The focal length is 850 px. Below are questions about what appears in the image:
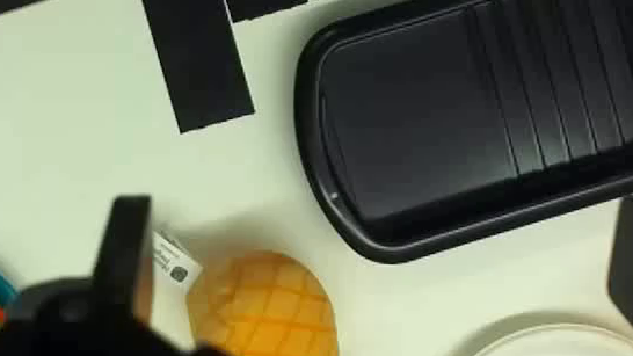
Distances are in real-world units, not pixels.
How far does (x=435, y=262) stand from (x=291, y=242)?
9.5cm

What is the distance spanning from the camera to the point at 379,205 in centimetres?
55.4

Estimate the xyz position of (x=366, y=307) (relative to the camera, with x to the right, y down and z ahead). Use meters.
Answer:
(0.032, 0.085, 0.575)

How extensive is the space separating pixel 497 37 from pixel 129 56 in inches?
9.16

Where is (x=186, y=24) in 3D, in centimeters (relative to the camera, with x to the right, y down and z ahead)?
(-8.3, -9.7, 53.0)

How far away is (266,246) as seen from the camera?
0.559 metres

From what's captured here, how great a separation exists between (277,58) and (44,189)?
172mm

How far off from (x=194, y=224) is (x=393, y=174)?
132 millimetres

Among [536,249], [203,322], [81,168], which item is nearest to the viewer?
[203,322]

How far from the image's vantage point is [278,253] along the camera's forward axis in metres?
0.517

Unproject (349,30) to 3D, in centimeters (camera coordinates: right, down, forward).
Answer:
(1.9, -9.0, 51.9)

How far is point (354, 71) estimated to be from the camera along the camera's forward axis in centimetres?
53.6

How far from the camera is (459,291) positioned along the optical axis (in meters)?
0.582

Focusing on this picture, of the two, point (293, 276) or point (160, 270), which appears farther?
point (160, 270)

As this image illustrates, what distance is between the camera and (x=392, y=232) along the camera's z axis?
54.7 cm

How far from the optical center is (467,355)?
1.937 feet

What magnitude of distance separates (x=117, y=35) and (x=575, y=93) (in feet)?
0.959

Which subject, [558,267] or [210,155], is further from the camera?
[558,267]

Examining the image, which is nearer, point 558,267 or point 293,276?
point 293,276

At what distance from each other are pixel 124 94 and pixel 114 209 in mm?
396

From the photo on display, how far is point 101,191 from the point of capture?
53.9 cm

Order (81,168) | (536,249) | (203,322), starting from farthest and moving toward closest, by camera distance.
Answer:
(536,249) > (81,168) > (203,322)

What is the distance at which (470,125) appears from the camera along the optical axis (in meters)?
0.555
